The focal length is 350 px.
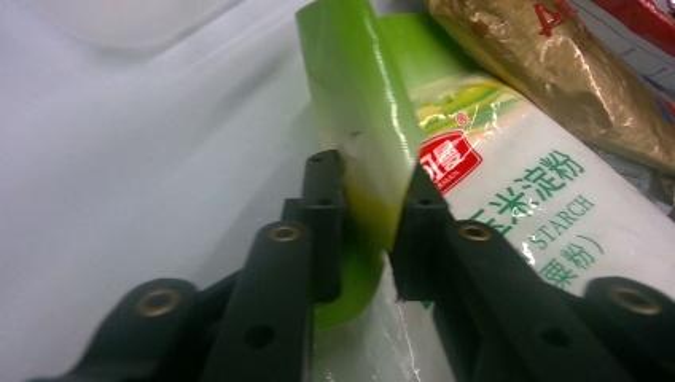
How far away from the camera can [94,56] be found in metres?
0.111

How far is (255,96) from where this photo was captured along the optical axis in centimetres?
12.4

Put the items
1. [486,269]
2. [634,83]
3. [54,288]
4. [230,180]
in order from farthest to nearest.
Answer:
[634,83] → [230,180] → [54,288] → [486,269]

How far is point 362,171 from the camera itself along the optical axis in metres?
0.089

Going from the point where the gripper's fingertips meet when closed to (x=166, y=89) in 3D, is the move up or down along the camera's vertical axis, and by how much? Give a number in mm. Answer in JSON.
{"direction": "up", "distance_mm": 29}

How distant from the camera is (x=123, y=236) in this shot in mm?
92

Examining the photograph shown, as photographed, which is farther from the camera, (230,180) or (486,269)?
(230,180)

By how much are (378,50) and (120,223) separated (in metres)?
0.083

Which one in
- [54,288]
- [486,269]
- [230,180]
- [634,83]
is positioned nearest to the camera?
[486,269]

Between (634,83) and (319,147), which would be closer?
(319,147)

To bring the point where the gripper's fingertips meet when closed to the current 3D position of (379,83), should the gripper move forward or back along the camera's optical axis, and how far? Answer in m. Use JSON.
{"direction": "back", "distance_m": 0.021}

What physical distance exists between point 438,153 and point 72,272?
0.105 m

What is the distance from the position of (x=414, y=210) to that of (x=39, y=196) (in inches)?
3.80

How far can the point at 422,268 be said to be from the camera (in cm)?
8.1

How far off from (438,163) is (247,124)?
0.064 metres

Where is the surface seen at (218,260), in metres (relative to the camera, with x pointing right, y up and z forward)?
(-0.033, -0.019, 0.097)

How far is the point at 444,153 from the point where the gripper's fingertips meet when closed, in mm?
30

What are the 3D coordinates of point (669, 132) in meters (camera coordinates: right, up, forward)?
(0.135, 0.024, 0.140)

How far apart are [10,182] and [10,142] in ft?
0.040

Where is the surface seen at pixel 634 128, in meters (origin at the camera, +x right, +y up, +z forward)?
(0.118, 0.025, 0.137)

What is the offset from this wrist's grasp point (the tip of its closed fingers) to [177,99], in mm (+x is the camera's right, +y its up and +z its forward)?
(-58, 26, 6)

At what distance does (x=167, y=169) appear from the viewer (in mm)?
103

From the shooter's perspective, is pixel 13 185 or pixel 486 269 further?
pixel 13 185

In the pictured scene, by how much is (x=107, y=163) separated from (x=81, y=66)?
3.6 centimetres

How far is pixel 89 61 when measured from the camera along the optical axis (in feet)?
0.361

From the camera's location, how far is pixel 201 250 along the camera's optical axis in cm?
9.7

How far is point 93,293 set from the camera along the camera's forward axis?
0.085 meters
